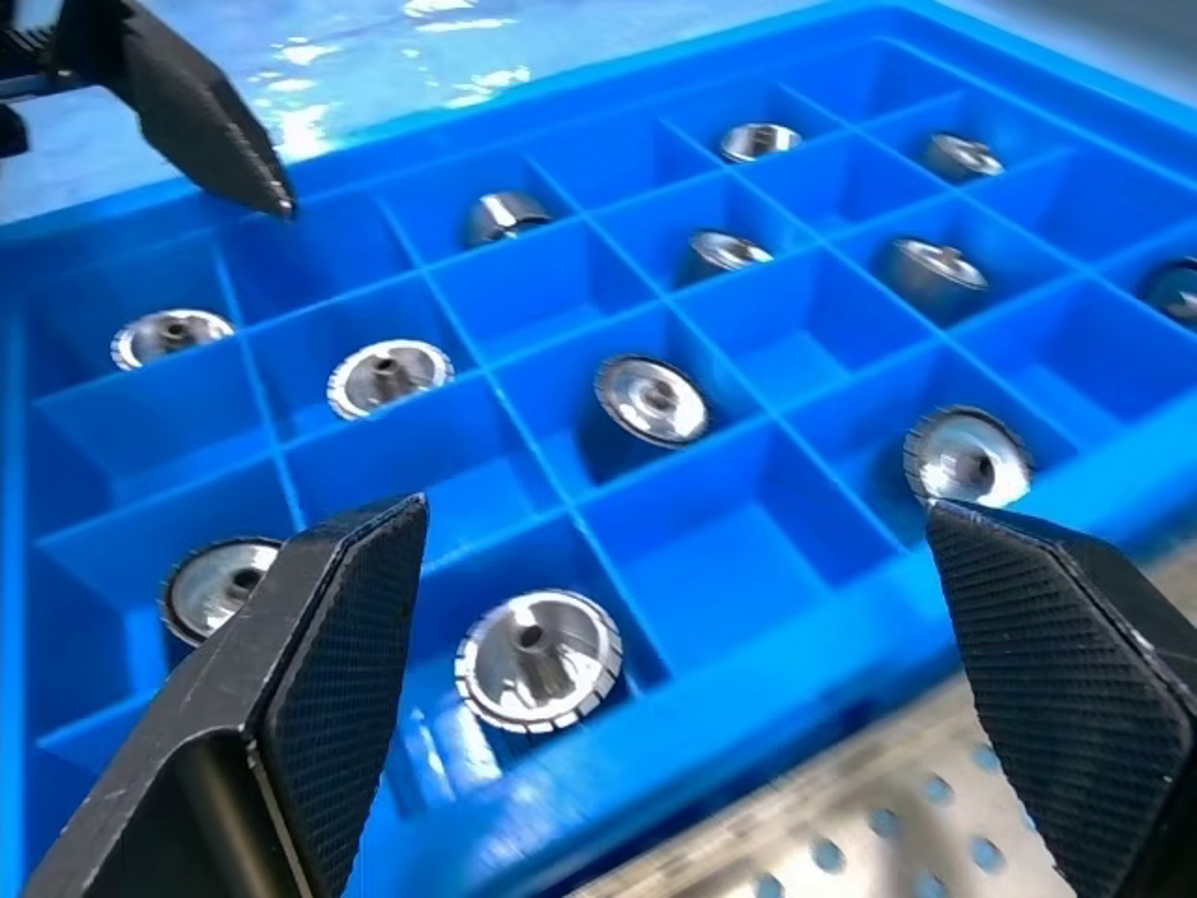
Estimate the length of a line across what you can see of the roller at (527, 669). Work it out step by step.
Physical size ≈ 3.4 cm
Edges: (470, 708), (609, 616)
Size in pixels = sqrt((609 - 470)^2 + (708 - 616)^2) = 167 px
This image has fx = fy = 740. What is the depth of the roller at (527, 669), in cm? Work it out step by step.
Depth = focal length * physical size / size in pixels = 740 * 3.4 / 167 = 15.1 cm
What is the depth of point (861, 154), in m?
0.260
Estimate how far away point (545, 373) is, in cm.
20.1
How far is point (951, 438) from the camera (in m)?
0.176
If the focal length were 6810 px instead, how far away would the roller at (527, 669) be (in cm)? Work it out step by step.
Depth = focal length * physical size / size in pixels = 6810 * 3.4 / 167 = 138.6 cm
